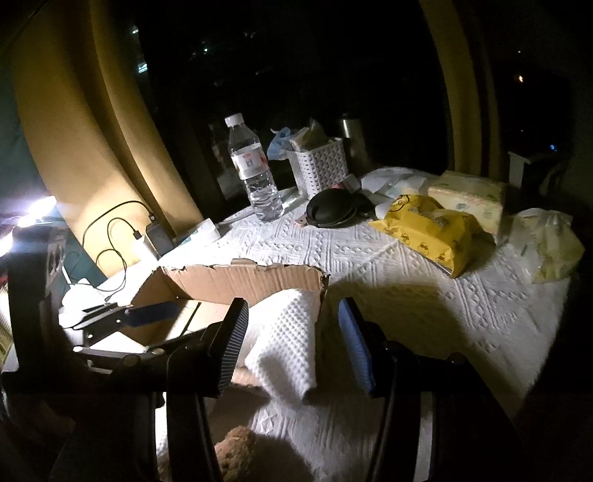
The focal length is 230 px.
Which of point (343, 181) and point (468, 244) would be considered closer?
point (468, 244)

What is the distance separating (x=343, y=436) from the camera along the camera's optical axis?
0.141 metres

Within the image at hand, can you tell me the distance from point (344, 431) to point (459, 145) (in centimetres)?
74.5

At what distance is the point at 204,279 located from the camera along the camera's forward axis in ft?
0.948

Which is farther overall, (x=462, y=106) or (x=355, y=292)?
(x=462, y=106)

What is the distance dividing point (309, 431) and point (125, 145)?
0.512m

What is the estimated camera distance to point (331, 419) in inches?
6.20

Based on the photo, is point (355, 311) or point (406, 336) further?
point (406, 336)

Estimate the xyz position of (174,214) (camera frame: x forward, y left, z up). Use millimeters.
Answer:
(449, 261, 60)

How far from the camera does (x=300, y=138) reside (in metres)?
0.408

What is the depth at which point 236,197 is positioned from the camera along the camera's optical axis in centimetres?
60.8

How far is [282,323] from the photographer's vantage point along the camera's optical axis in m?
0.168

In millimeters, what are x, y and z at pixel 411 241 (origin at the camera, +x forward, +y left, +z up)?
(271, -154, 1)

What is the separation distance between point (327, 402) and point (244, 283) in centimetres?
16.5

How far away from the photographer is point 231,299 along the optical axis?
11.54 inches

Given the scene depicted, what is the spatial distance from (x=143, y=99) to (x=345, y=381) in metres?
0.538

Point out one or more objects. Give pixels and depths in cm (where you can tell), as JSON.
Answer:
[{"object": "open cardboard box", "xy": [241, 277], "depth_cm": 26.6}, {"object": "tissue pack", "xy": [467, 196], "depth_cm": 24.3}, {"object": "crumpled plastic bag", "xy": [544, 241]}, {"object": "white quilted foam sheet", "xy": [289, 340], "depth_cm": 15.1}]

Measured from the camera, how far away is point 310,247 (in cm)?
36.6
